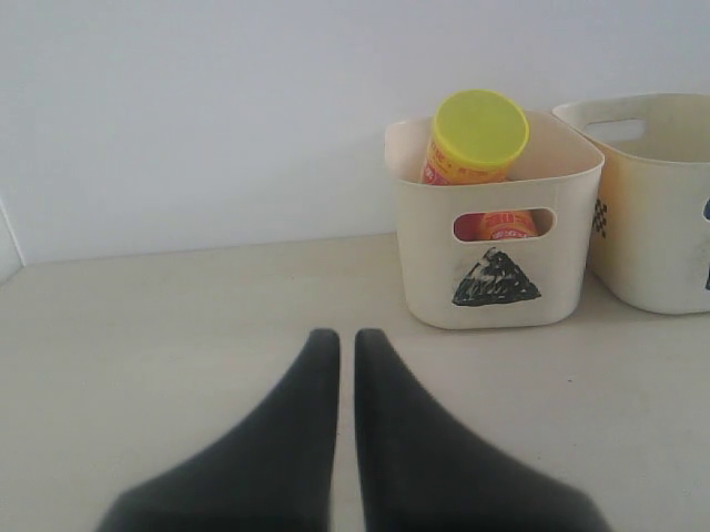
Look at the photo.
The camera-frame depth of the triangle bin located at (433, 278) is 45.7 centimeters.
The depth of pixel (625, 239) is 46.3 centimeters.
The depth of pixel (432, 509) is 5.2 centimeters.
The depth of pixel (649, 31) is 57.6 centimeters.
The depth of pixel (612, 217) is 46.9 centimeters.
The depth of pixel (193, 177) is 65.4 centimeters.
